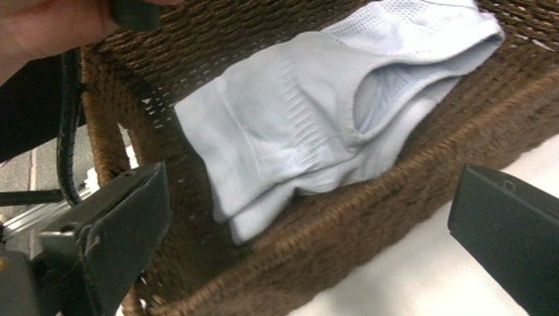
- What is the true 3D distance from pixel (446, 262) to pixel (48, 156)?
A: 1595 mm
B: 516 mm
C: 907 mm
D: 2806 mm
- A
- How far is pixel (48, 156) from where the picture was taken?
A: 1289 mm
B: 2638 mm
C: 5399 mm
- A
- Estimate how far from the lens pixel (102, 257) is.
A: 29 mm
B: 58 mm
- B
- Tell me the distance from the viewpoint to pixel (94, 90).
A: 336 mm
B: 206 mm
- B
